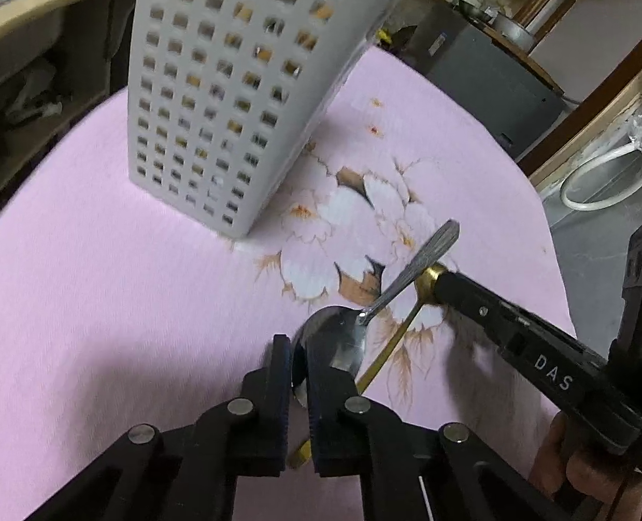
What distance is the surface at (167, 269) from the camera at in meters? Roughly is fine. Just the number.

0.12

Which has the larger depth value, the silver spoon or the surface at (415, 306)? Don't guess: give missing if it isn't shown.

surface at (415, 306)

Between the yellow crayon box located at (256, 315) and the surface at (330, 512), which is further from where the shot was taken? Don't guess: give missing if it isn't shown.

missing

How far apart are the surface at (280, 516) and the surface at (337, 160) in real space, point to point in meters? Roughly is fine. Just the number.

0.20

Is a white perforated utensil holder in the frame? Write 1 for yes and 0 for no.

1

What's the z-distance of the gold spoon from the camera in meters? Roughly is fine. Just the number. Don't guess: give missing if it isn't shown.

0.16

